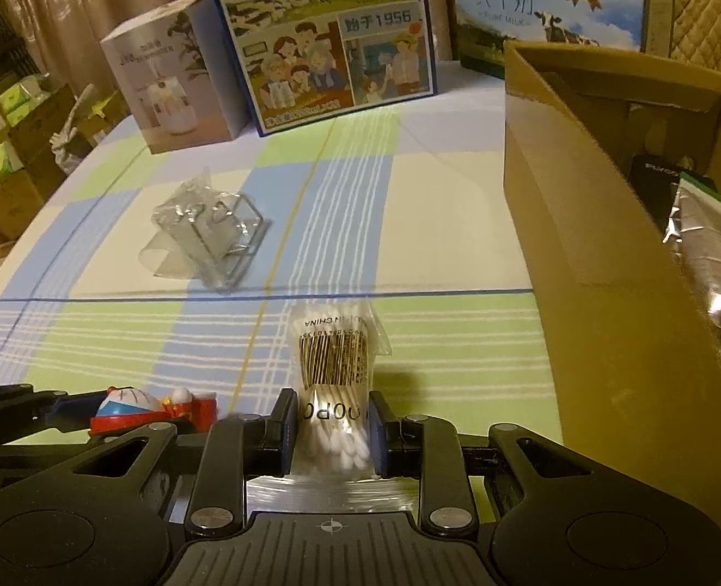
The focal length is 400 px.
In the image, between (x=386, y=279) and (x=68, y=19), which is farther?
(x=68, y=19)

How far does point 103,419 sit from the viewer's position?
0.154 m

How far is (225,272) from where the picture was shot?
0.947 ft

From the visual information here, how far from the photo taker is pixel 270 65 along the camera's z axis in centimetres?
39.0

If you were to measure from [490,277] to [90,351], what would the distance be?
308 mm

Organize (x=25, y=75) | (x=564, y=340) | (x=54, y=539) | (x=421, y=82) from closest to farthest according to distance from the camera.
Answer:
(x=54, y=539) < (x=564, y=340) < (x=421, y=82) < (x=25, y=75)

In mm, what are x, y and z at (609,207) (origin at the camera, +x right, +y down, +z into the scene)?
(85, -29, 119)

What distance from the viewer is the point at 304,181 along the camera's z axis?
37.3 cm

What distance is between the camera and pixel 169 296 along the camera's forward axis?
11.84 inches

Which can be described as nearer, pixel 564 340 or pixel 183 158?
pixel 564 340

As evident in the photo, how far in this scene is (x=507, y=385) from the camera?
0.213 meters

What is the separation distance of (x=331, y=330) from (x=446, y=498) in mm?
95

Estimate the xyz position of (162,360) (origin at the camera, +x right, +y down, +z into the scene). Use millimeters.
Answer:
(-138, 47, 259)

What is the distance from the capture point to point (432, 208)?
1.053 feet

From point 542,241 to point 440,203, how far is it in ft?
0.395

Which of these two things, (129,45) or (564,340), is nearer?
(564,340)

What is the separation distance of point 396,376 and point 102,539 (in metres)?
0.195

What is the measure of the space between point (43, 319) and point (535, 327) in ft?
1.375

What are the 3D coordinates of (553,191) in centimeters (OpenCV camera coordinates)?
(9.6, -5.0, 18.4)

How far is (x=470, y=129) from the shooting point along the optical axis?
0.399 meters

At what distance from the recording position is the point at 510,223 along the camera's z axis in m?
0.297

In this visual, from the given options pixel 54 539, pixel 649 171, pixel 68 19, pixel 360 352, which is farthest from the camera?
pixel 68 19

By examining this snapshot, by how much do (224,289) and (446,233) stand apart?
171 mm
